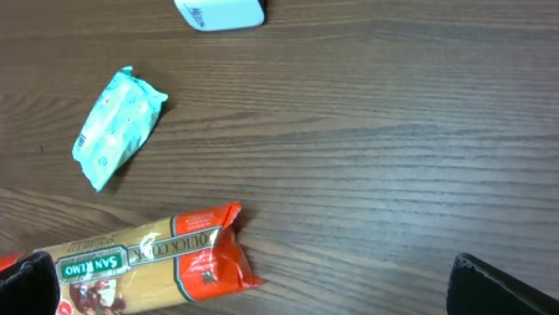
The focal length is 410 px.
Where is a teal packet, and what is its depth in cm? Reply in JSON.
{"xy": [122, 117], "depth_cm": 43.9}
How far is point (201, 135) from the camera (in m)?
0.427
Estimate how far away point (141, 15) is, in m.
0.504
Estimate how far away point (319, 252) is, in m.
0.353
